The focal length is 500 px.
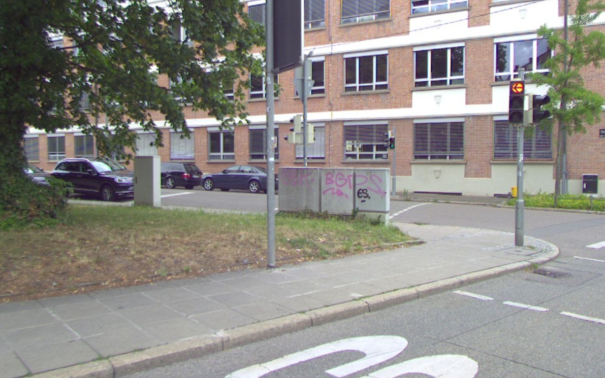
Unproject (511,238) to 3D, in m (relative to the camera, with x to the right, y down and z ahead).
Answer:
(4.40, 1.01, 11.03)

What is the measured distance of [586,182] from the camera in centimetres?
2336

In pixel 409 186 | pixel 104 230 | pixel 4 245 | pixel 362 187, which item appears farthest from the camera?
pixel 409 186

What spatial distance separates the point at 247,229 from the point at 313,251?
1477 millimetres

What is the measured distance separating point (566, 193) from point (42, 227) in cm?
1988

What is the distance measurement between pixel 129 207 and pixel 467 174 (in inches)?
706

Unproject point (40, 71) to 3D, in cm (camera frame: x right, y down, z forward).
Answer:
(-461, -199, 855)

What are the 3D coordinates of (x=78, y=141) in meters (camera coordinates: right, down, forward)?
(-17.60, -3.62, 38.52)

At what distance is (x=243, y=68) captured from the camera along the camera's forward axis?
8.93 metres

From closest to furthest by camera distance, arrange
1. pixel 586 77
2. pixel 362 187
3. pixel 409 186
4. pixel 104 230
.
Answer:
pixel 104 230 < pixel 362 187 < pixel 586 77 < pixel 409 186

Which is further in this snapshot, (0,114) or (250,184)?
(250,184)

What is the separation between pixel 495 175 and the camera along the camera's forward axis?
82.4ft

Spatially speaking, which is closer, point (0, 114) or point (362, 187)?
point (0, 114)

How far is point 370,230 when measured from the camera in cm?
1028

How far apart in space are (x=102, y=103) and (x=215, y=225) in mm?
6118

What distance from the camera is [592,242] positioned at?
1119cm

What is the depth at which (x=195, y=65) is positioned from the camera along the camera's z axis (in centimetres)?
877

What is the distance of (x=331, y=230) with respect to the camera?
9747 mm

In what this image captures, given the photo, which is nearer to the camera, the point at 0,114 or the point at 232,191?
the point at 0,114

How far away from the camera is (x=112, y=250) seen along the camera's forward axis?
260 inches

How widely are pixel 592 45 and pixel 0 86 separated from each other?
66.1 ft

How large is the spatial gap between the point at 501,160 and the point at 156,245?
21.3 metres

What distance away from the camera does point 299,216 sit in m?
12.1
